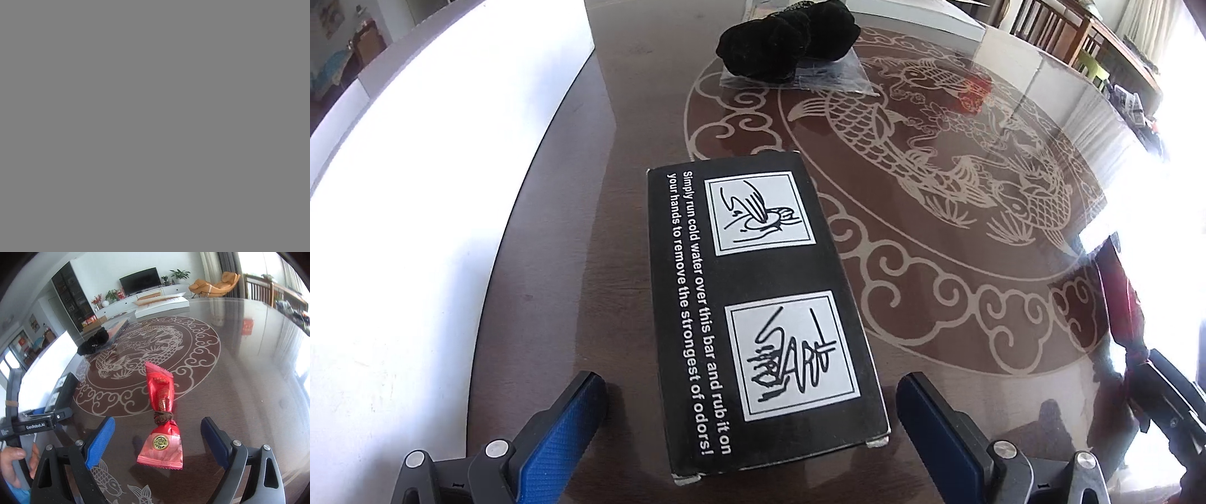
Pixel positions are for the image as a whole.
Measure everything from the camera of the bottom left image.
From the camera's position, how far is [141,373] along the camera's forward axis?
0.632ft

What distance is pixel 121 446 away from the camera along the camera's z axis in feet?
0.412

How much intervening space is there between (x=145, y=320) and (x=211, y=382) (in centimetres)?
31.2

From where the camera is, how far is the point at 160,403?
121mm

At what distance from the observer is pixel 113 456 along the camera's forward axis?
11.9 cm

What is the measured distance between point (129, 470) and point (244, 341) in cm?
27.9

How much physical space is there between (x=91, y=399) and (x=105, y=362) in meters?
0.100

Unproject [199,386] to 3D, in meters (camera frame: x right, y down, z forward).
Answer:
(0.055, 0.001, 0.149)

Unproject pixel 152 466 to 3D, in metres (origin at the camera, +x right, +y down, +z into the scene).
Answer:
(-0.004, 0.085, 0.103)

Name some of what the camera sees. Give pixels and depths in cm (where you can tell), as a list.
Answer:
- brown band (162, 419)
- box (62, 389): 18.6 cm

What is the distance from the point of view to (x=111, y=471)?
0.351 ft

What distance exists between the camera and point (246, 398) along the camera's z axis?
117mm

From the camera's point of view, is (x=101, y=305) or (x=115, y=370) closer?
(x=115, y=370)

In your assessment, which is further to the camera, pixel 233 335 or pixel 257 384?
pixel 233 335

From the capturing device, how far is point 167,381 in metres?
0.134

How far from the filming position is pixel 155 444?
0.095 m

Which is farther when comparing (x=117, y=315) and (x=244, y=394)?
(x=117, y=315)

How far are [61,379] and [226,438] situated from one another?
0.313 m
